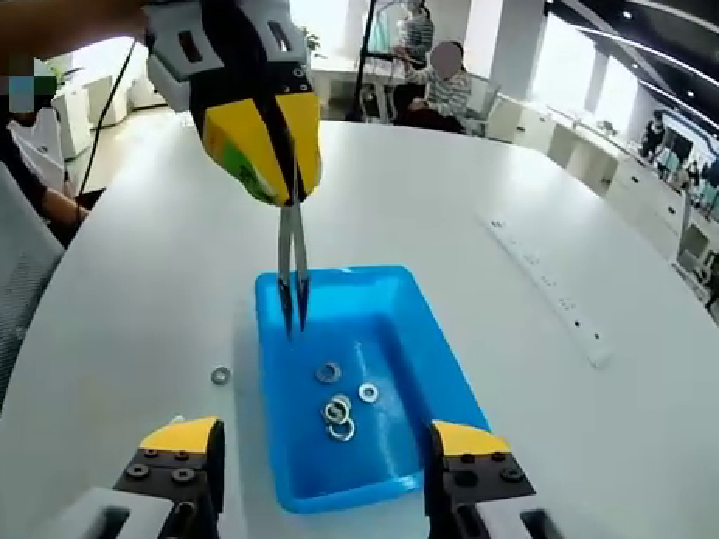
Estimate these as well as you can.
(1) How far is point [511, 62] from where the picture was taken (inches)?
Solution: Maybe 127.5 in.
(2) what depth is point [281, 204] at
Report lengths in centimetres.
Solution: About 12.5 cm from the camera.
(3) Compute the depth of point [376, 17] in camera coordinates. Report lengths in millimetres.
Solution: The camera is 1493 mm from point [376, 17].
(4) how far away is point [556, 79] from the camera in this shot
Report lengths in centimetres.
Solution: Point [556, 79] sits about 354.6 cm away.
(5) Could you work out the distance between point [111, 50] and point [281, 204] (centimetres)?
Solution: roughly 454.3 cm
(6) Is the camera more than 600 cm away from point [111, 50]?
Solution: no
